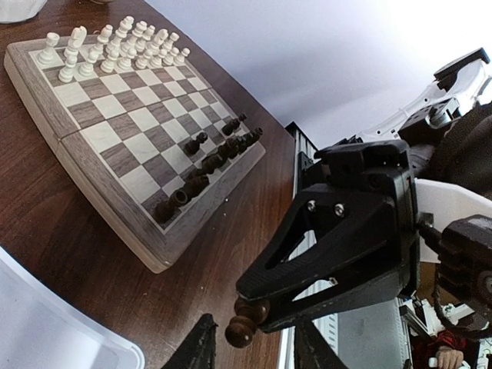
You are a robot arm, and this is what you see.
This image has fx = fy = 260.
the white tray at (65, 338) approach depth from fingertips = 8 mm
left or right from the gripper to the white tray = left
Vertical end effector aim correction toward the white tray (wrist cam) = down
